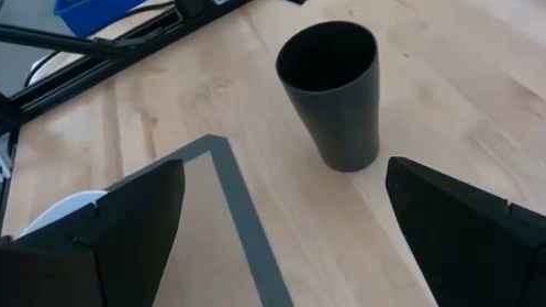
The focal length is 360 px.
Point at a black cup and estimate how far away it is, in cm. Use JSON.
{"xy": [327, 57], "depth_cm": 30.7}
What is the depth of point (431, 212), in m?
0.084
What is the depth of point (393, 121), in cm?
36.2
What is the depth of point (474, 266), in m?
0.071
